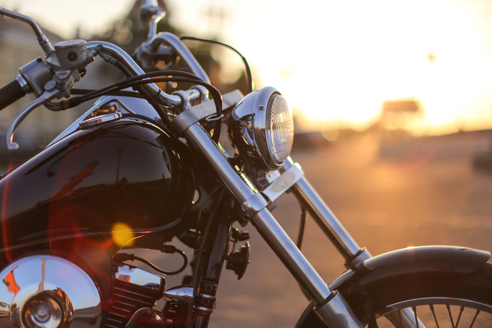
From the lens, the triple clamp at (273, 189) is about 1073 mm away.
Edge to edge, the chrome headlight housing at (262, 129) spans 162 mm.
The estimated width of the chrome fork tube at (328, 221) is 45 mm.
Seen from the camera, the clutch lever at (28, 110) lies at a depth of 964 mm.
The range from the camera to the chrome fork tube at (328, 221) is 1274 mm.
